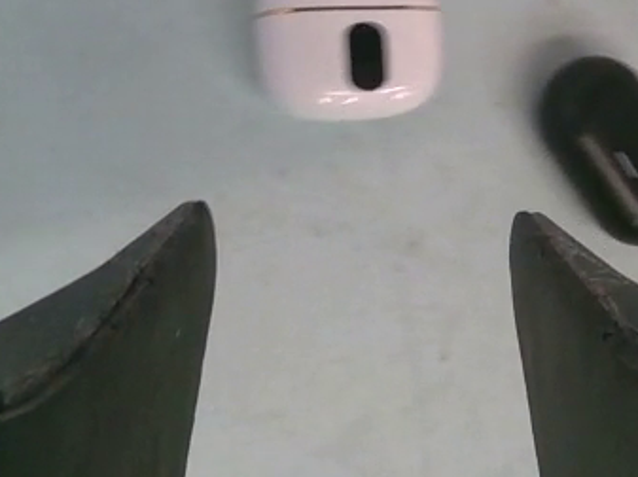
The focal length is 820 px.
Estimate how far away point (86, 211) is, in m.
0.22
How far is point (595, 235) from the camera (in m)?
0.28
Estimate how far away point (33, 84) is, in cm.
21.6
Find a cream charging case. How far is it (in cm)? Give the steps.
Pixel: (345, 19)
Edge pixels: (258, 41), (442, 41)
Span in pixels = 442 - 258 = 184 px
Actual span ≈ 5.3 cm
Depth = focal length × actual span / span in pixels = 820 × 5.3 / 184 = 23.6 cm
